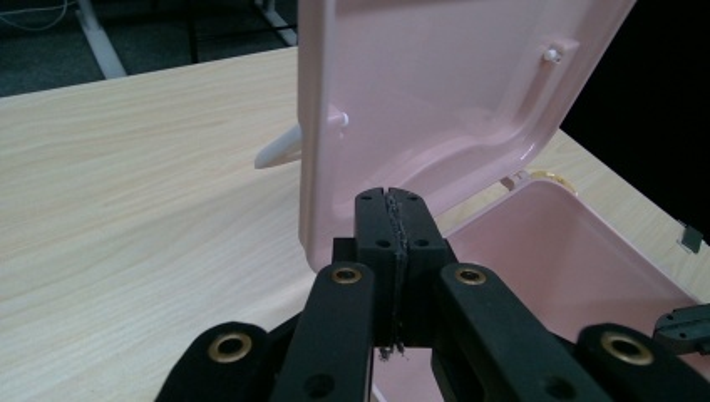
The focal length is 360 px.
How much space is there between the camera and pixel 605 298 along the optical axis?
280 millimetres

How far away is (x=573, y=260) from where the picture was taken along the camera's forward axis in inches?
11.43

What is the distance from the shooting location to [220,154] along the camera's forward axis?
1.273 feet

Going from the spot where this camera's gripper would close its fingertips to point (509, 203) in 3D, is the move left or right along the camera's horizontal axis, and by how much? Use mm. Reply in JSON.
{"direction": "right", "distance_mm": 107}

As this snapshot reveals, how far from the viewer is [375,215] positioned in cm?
9.7

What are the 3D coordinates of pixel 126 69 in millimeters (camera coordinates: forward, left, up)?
(1347, 854, 492)

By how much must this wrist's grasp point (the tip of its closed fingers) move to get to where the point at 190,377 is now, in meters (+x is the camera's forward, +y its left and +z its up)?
(-0.061, 0.033, -0.018)

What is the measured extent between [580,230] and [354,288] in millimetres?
272

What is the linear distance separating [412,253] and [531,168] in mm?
469

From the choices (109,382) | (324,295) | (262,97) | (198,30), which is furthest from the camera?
(198,30)

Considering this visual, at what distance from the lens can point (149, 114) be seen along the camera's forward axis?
40.1 centimetres

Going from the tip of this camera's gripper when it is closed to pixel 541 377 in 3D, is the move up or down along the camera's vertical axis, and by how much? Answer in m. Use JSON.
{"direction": "down", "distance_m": 0.016}

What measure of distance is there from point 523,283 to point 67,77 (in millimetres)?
1570

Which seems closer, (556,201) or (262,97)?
(556,201)

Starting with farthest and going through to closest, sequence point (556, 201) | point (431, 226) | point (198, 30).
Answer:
point (198, 30), point (556, 201), point (431, 226)

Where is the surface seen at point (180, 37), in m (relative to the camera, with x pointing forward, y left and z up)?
(1.533, 0.743, 0.694)

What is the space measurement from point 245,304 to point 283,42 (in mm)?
1634

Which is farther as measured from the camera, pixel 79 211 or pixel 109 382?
pixel 79 211

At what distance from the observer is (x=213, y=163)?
37.9 centimetres

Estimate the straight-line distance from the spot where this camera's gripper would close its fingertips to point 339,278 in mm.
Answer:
44

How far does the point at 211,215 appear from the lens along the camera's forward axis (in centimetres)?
34.1

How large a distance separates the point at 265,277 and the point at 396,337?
0.251 m

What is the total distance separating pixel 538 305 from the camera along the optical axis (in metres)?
0.334

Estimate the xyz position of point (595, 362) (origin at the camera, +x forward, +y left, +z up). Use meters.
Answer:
(0.055, -0.037, -0.025)

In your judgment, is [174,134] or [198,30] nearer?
[174,134]

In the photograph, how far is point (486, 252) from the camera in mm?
347

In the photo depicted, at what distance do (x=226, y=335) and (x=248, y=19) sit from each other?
1.979 m
